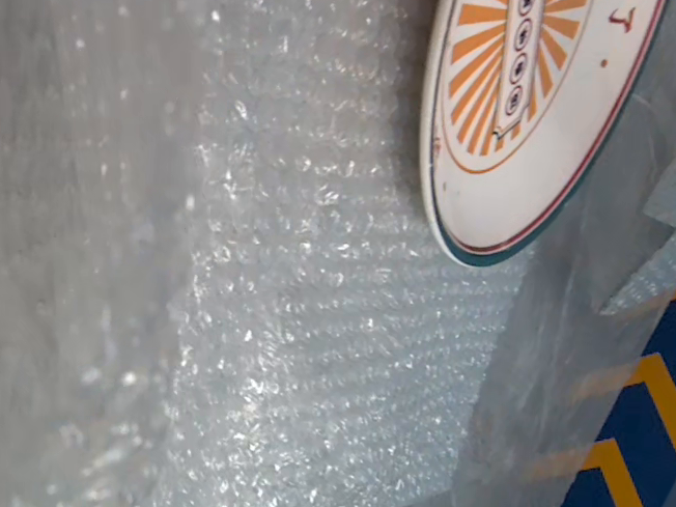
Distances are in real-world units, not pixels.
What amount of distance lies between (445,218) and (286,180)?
0.09 m

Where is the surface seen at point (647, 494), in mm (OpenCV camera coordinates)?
(242, 194, 762)

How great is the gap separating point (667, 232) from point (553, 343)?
15.4cm

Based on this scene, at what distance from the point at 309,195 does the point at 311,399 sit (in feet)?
0.28

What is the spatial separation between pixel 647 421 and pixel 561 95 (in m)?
0.50

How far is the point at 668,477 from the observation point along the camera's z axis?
76.1cm

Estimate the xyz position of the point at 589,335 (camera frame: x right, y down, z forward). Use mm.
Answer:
(154, 51, 579)

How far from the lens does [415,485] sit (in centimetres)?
41.2

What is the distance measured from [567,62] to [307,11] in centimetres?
17.3

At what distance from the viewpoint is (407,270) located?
306mm

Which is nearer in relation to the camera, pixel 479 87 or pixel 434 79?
pixel 434 79

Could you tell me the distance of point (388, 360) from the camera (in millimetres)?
320

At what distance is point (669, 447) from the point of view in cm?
76.6

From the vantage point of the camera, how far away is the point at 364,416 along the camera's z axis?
321 mm

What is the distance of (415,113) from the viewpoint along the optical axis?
26.9 cm

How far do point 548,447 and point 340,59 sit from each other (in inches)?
17.98

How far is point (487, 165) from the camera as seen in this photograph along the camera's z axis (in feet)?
1.04

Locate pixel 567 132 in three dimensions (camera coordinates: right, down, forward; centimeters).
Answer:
(9.0, -5.0, 36.5)

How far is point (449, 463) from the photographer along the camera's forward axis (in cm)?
43.9
